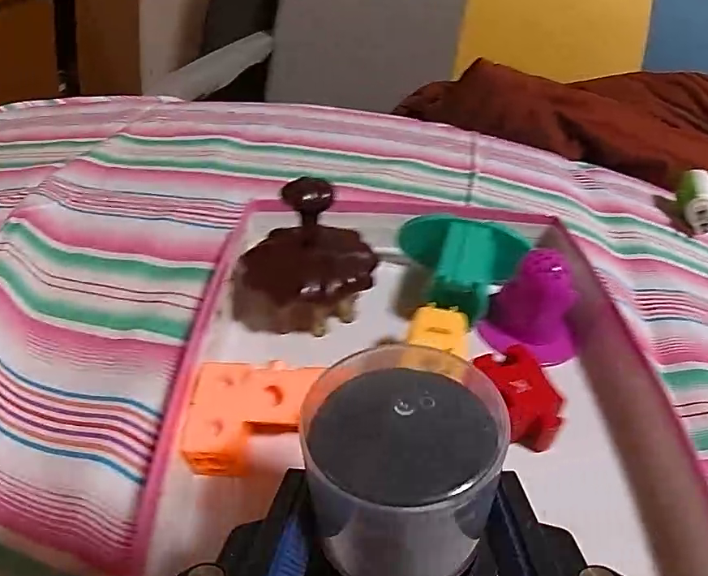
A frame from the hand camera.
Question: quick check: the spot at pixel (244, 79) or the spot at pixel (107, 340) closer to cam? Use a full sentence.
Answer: Looking at the spot at pixel (244, 79) and the spot at pixel (107, 340), the camera sits closer to the spot at pixel (107, 340).

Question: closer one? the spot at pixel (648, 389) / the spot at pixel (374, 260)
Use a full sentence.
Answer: When the spot at pixel (648, 389) and the spot at pixel (374, 260) are compared by distance to the camera, the closer is the spot at pixel (648, 389).

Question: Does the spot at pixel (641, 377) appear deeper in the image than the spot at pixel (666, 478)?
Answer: yes

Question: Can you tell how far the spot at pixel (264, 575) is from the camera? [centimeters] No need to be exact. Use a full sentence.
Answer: From where the picture was taken, the spot at pixel (264, 575) is about 7 centimeters away.

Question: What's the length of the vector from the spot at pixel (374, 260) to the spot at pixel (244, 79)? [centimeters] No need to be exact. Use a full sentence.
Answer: The spot at pixel (374, 260) and the spot at pixel (244, 79) are 94 centimeters apart.

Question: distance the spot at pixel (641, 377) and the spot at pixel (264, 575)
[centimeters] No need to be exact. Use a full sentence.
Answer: The direct distance between the spot at pixel (641, 377) and the spot at pixel (264, 575) works out to 18 centimeters.

